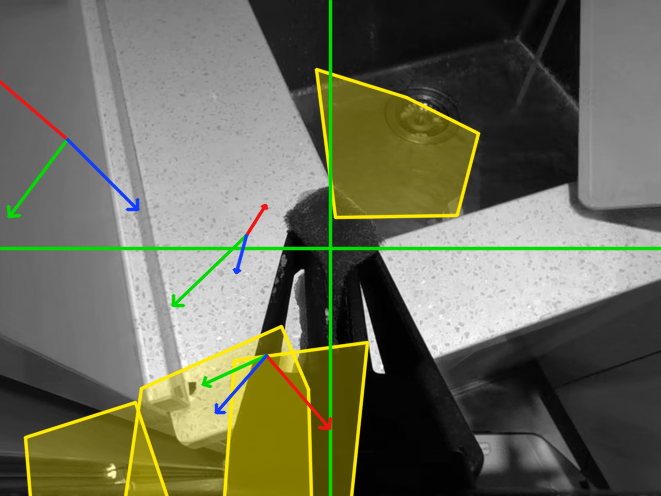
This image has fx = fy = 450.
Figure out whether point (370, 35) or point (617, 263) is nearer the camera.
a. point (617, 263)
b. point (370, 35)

a. point (617, 263)

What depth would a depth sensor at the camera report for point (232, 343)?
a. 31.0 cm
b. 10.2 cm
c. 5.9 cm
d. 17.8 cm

a. 31.0 cm

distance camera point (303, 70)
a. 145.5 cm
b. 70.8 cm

b. 70.8 cm

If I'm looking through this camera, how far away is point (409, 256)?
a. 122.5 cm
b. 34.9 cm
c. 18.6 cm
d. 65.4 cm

b. 34.9 cm

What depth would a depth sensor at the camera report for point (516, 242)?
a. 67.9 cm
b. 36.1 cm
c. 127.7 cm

b. 36.1 cm

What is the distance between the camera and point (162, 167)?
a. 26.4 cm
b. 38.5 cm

b. 38.5 cm

